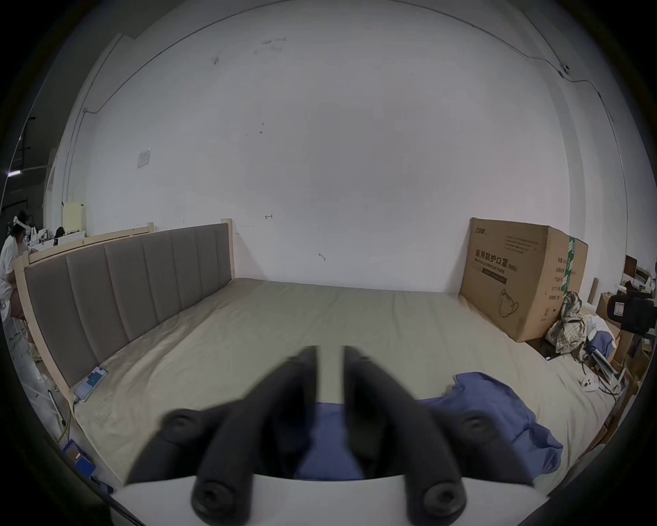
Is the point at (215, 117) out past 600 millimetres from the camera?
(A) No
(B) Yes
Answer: B
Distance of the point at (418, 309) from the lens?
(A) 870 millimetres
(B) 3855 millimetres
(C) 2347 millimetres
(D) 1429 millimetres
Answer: A
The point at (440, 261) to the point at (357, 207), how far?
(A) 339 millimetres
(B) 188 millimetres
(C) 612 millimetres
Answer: C
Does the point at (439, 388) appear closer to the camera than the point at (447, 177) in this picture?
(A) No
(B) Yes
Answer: B
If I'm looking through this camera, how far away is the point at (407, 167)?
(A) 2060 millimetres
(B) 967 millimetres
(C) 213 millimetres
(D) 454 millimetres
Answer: B
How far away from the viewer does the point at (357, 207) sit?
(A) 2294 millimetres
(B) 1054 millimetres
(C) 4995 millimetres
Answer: B
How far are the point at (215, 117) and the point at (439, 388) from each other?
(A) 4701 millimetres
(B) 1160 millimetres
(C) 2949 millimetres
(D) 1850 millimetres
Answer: D
